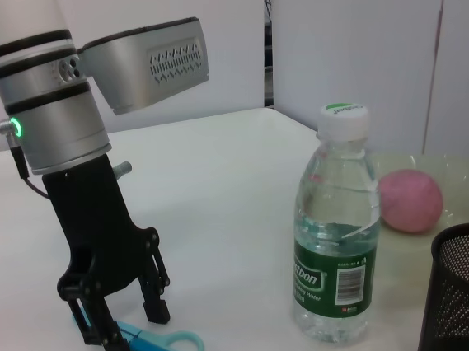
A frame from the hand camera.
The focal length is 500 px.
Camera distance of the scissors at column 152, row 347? Close to 38.6 centimeters.
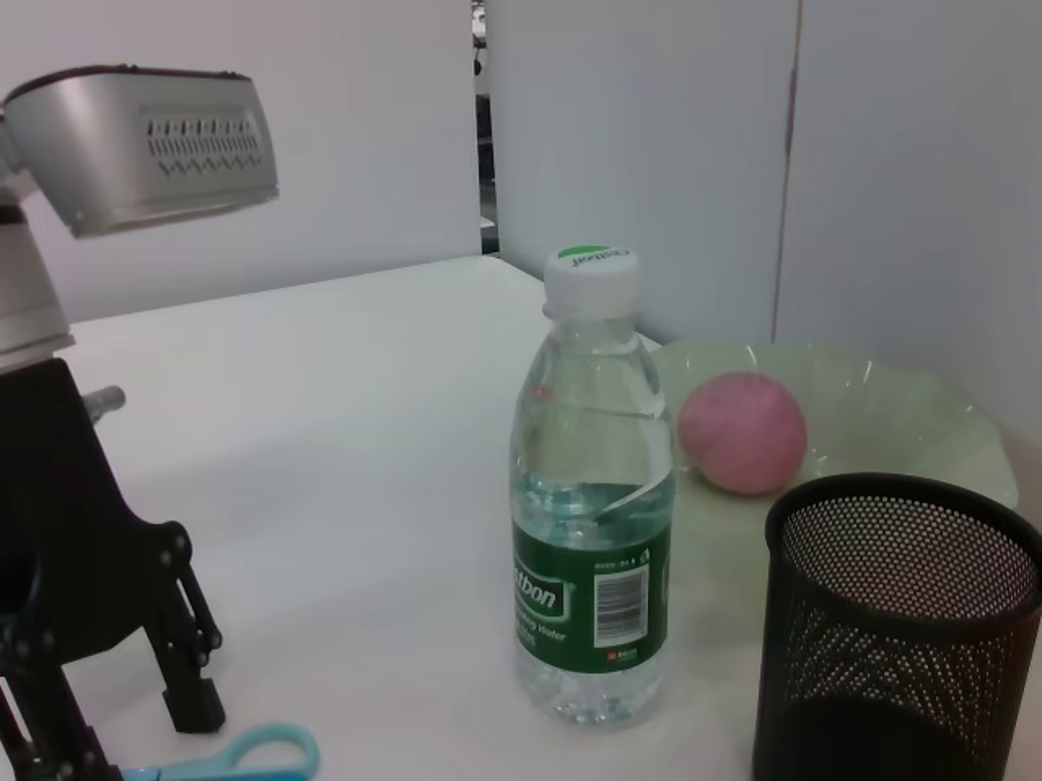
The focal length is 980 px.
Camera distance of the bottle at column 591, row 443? Close to 33.3 centimeters.
